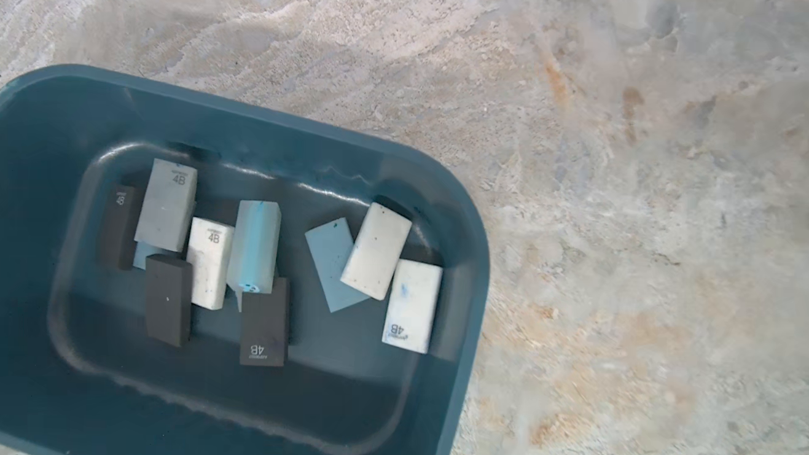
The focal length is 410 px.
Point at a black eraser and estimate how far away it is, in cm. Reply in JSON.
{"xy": [265, 307], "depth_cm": 22.2}
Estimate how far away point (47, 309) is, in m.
0.24
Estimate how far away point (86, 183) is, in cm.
24.8
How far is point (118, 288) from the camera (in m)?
0.25
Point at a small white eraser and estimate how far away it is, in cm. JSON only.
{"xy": [383, 233], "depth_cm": 22.4}
